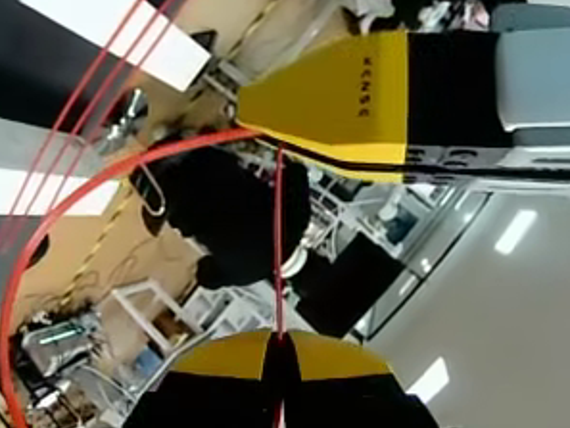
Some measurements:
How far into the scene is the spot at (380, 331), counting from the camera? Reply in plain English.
In camera coordinates, the spot at (380, 331) has a depth of 231.7 inches.

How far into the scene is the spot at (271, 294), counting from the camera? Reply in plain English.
In camera coordinates, the spot at (271, 294) has a depth of 201.6 inches.

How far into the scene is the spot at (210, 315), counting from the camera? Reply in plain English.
In camera coordinates, the spot at (210, 315) has a depth of 187.2 inches.

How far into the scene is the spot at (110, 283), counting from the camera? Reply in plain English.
In camera coordinates, the spot at (110, 283) has a depth of 114.4 inches.

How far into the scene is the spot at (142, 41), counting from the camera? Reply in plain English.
In camera coordinates, the spot at (142, 41) has a depth of 14.6 inches.

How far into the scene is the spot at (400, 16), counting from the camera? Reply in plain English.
In camera coordinates, the spot at (400, 16) has a depth of 68.3 inches.

